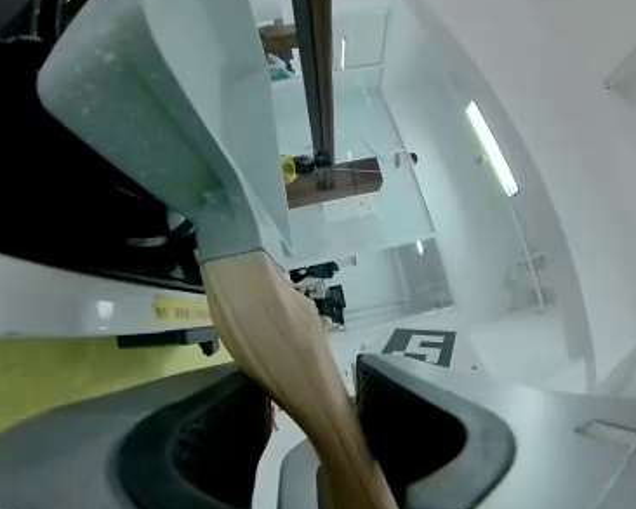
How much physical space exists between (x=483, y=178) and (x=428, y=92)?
151.6 centimetres

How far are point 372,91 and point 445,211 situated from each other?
2194 millimetres

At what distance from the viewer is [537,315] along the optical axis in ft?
7.729

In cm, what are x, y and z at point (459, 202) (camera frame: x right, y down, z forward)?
(187.6, -66.9, 319.5)

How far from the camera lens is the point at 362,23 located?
256.5 cm

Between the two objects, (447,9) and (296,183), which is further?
(447,9)

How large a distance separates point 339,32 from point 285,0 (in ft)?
2.926

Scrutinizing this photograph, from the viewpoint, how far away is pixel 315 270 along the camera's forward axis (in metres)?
4.654

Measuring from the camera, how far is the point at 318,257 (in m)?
3.314

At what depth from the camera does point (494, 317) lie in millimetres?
2948

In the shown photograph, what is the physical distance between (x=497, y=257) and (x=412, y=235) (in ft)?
3.864

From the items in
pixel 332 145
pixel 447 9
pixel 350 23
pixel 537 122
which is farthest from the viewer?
pixel 350 23

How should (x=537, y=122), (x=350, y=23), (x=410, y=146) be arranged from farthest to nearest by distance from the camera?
(x=410, y=146) → (x=350, y=23) → (x=537, y=122)

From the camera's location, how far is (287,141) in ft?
11.295

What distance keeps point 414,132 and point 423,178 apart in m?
0.709

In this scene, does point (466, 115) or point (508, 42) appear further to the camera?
point (466, 115)

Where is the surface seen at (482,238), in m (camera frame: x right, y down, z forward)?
(2.135, -0.180, 3.107)

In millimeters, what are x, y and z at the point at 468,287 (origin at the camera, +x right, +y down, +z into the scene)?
(1875, 431, 3041)

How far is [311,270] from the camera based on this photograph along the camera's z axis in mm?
4623

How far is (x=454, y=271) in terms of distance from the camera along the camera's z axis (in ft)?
10.130

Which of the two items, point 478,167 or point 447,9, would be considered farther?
point 478,167

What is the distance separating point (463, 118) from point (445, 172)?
0.764 meters

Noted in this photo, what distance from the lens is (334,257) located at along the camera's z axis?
330.3 cm
